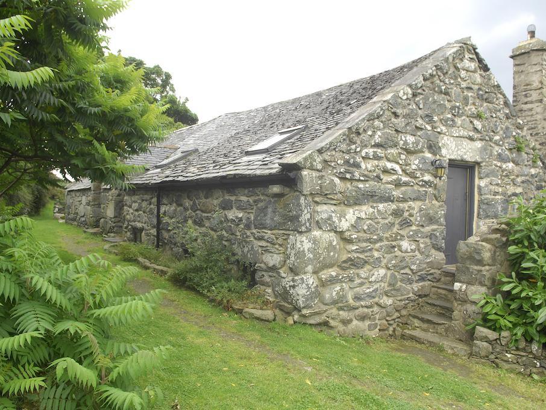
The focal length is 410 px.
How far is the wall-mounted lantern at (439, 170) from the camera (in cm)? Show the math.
Edge pixels: (434, 158), (441, 178)
Physical size: about 40.1 cm
Size in the image = sqrt((441 - 434)^2 + (178 - 158)^2) = 21 px
Depth = focal length * physical size / size in the image = 410 * 40.1 / 21 = 782.9 cm
